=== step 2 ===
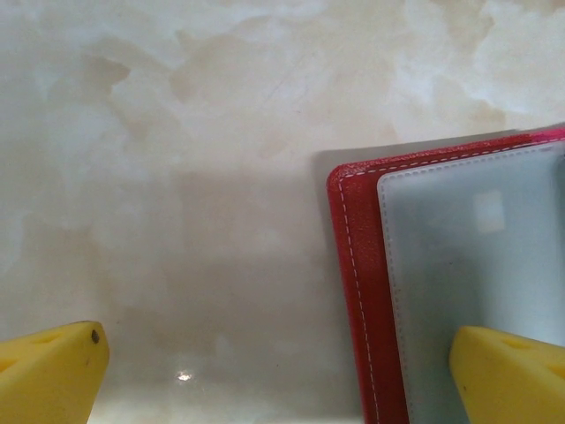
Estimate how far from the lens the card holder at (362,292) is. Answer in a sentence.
Its depth is about 9.8 cm.
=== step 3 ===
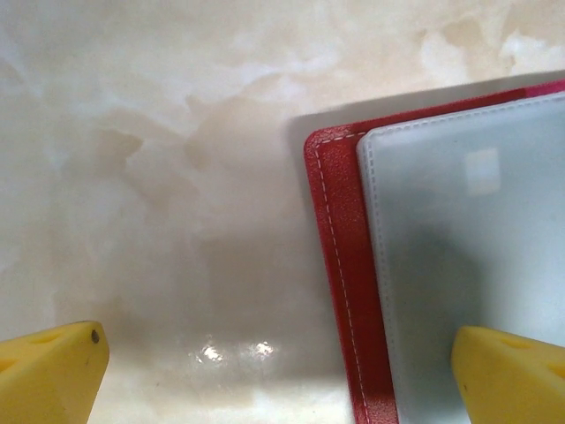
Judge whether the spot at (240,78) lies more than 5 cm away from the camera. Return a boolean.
True
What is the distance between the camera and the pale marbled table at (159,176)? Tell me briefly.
9.6 cm.
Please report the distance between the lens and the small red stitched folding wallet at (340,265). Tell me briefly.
9.6 cm.
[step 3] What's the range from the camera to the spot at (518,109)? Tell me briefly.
About 8.6 cm.
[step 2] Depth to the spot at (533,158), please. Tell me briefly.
About 9.5 cm from the camera.
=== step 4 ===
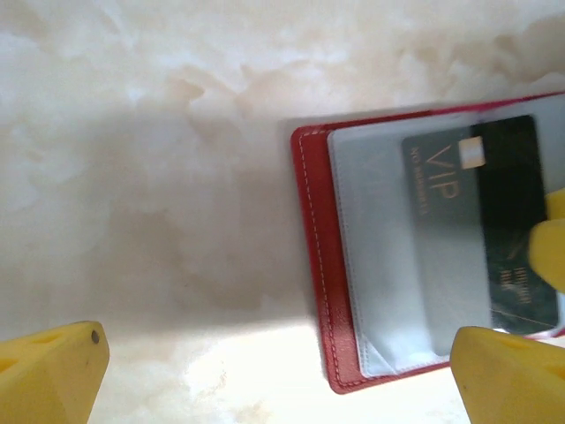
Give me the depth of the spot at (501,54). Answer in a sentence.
It's roughly 14.4 cm from the lens.
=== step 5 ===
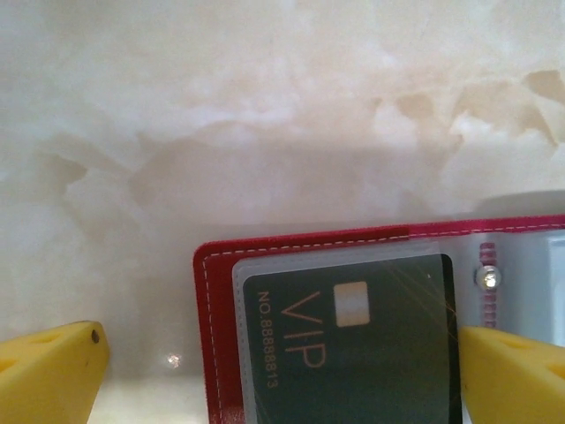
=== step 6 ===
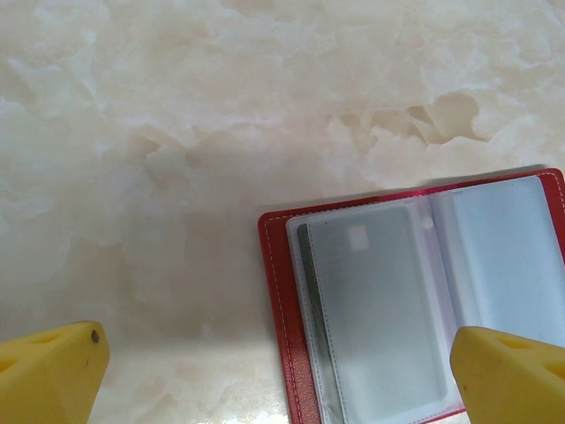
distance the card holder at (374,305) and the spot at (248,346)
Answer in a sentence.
I'd say 5.7 cm.
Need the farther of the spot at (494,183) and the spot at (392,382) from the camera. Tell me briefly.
The spot at (494,183), I'd say.
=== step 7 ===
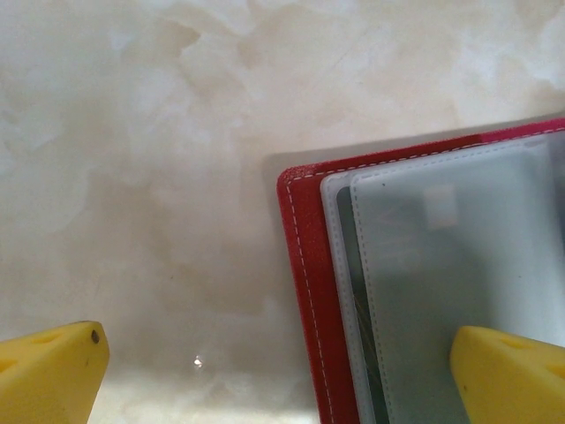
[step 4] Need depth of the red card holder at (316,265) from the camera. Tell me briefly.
13.6 cm, roughly.
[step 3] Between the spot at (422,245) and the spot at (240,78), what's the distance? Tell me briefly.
6.6 cm or so.
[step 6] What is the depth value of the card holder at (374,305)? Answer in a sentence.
That's 15.0 cm.
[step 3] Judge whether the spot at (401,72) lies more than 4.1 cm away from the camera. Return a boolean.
True
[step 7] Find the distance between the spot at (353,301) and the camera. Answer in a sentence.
I'd say 9.4 cm.
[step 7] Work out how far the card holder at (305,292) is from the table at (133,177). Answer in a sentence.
I'd say 6.2 cm.
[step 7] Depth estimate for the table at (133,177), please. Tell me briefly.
About 10.5 cm from the camera.
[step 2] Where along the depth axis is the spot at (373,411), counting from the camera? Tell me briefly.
Somewhere near 10.1 cm.
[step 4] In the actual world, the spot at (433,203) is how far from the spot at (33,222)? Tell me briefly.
approx 14.7 cm
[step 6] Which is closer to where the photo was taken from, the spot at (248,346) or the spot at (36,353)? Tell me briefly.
Going with the spot at (36,353).
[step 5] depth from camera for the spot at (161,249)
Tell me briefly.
Looks like 9.5 cm.
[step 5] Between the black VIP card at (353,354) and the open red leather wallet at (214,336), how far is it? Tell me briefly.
3.7 cm or so.
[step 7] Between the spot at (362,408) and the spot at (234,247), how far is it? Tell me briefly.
Approximately 6.0 cm.
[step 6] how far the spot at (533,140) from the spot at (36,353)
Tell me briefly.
roughly 22.8 cm
